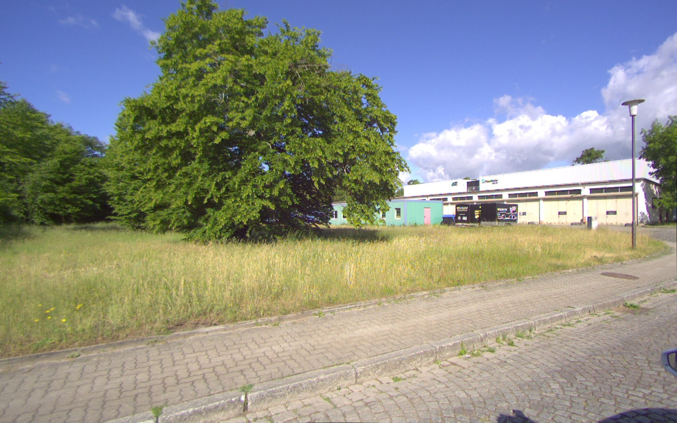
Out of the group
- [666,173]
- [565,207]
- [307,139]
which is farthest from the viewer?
[565,207]

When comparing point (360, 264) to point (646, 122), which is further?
point (646, 122)

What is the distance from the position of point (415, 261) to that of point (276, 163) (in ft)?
24.9

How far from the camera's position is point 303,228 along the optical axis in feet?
61.6

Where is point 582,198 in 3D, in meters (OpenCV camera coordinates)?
(33.19, -2.07, 47.80)

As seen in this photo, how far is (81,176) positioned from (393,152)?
41066mm

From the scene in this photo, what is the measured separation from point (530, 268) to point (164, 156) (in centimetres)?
1518

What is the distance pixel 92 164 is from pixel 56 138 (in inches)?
487

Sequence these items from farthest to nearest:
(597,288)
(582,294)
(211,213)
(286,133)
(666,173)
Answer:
(666,173)
(211,213)
(286,133)
(597,288)
(582,294)

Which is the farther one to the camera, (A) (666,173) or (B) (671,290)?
(A) (666,173)

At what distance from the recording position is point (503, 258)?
339 inches

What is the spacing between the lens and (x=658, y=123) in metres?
41.3

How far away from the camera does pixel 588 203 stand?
47.3m

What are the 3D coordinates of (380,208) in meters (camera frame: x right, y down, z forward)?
(1.61, -0.22, 14.08)

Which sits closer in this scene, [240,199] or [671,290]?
[671,290]

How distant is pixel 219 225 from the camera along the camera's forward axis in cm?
1559

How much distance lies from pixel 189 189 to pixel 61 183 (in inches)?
1609

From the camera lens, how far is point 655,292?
7.01 metres

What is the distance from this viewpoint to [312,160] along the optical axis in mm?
12409

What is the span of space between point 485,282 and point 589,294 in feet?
5.81

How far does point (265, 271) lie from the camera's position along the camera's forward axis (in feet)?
23.1

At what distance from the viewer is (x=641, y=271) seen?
337 inches

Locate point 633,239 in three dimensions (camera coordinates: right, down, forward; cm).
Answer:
(1109, 94, 1315)
